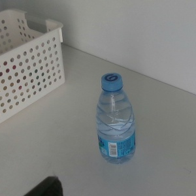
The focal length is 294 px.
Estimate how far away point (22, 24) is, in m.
0.711
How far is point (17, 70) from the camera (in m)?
0.586
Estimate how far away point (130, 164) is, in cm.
52.7
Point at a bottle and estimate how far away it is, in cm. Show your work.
Position in the image: (115, 120)
Endpoints: (96, 117), (134, 117)
Size in the image = 134 - 96 = 38 px
Real size ≈ 6.3 cm
Distance from the camera = focal length * real size / size in the image = 294 * 6.3 / 38 = 48.7 cm
